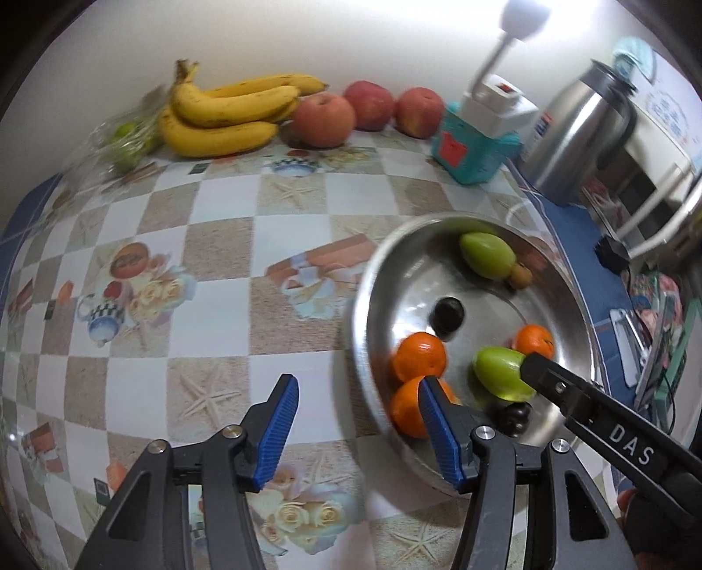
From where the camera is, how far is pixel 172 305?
180 mm

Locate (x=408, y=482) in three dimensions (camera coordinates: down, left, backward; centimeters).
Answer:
(11.9, -3.6, -15.4)

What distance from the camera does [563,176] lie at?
297 millimetres

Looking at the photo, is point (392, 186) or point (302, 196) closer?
point (302, 196)

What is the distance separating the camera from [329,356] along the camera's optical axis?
185mm

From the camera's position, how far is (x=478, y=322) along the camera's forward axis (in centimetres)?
21.4

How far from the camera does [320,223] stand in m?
0.229

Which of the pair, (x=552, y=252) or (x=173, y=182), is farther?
(x=552, y=252)

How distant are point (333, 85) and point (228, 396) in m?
0.424

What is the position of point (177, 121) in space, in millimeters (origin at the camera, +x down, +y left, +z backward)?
(-232, 221, -218)

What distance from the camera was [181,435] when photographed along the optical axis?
14.4cm

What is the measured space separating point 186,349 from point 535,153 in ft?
1.696

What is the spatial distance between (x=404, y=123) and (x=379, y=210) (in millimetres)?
180

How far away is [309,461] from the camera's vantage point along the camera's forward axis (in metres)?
0.153

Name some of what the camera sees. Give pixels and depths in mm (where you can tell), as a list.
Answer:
- steel kettle (584,132)
- orange (408,412): 138 mm
- teal box (470,154): 250 mm
- bowl (364,307): 168 mm

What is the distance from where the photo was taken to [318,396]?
173 millimetres

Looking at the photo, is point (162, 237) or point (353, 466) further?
point (162, 237)

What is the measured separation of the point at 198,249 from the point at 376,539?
266 mm
